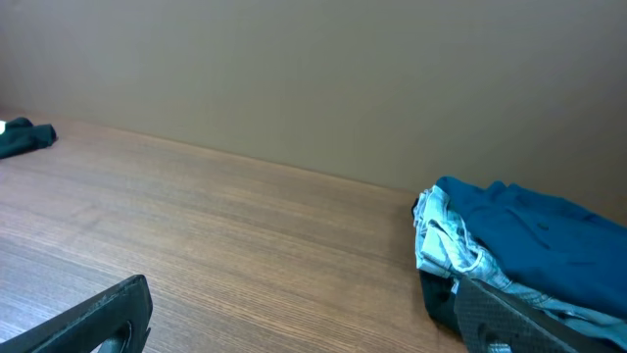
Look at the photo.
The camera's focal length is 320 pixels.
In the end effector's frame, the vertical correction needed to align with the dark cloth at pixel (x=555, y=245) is 13 cm down.
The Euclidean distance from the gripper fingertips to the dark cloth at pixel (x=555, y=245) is 35 cm.
